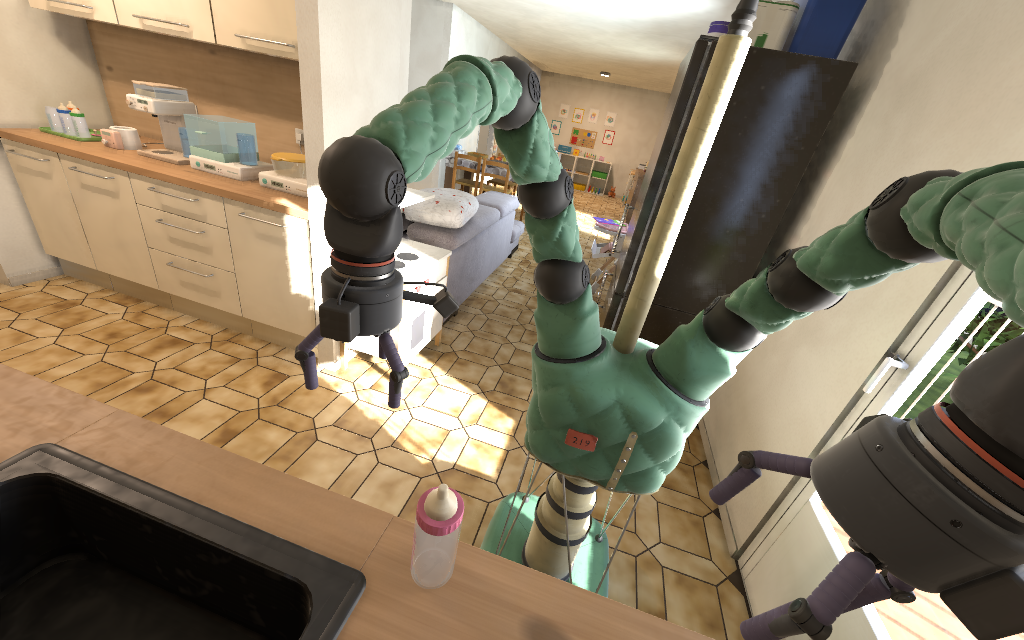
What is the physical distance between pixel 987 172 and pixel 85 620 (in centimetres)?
118.8

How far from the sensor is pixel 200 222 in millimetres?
2074

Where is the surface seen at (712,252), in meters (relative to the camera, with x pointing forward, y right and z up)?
(2.015, 1.034, 0.348)

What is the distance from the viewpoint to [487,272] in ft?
11.99

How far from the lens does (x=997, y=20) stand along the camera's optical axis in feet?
3.65

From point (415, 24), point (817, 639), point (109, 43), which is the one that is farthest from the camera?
point (415, 24)

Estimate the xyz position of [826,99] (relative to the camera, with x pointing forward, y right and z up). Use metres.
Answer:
(1.651, 1.329, 0.932)

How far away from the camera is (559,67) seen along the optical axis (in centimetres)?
847.2

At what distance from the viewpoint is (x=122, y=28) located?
2368 mm

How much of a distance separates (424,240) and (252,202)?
96.4cm

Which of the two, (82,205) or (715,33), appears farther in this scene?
(82,205)

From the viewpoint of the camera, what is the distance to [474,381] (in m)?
2.40

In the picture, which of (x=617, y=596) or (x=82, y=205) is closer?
(x=617, y=596)

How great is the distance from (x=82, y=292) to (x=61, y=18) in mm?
1620

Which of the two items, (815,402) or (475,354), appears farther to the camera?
(475,354)

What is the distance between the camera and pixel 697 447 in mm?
2233

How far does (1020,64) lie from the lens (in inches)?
39.56

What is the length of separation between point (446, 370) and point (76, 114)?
2555mm

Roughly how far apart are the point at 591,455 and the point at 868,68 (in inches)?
83.44

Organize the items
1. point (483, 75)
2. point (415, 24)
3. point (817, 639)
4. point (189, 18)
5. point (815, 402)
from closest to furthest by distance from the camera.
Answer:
point (817, 639), point (483, 75), point (815, 402), point (189, 18), point (415, 24)

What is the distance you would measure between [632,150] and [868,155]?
9.18 m

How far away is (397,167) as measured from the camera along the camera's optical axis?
0.36m

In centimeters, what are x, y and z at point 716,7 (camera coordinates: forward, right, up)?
(314.5, 164.6, 251.5)
